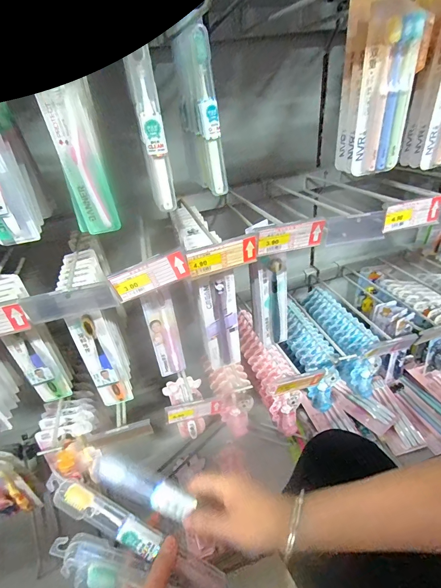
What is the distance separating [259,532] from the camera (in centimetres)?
30.5

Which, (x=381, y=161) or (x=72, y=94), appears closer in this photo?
(x=72, y=94)

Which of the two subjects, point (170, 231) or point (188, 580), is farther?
point (170, 231)

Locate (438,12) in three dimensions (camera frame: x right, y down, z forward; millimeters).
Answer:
(285, -367, 427)

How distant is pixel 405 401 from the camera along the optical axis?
89.8 centimetres

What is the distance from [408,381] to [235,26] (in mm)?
966

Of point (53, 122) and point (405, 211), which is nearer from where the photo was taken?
point (53, 122)

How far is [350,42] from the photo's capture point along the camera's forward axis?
1.441ft

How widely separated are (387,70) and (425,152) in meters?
0.15

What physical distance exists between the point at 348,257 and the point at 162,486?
830 millimetres

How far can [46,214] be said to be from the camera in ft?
1.68

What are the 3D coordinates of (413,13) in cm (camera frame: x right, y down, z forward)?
(23.2, -33.8, 39.4)

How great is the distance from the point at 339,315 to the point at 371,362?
0.14 m

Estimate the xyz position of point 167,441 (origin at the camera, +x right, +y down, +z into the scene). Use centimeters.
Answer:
(-14.7, 41.3, 91.4)

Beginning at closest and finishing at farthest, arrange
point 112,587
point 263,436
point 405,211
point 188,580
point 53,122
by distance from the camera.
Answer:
point 112,587 < point 188,580 < point 53,122 < point 405,211 < point 263,436

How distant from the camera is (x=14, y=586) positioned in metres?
0.72

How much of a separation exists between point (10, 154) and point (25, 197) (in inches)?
1.99

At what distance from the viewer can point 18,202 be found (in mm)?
401

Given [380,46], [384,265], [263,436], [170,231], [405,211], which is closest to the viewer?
[380,46]

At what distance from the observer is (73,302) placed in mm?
452

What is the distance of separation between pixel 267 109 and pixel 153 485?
0.72m

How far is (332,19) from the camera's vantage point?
23.98 inches

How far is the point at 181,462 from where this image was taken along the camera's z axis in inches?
32.64
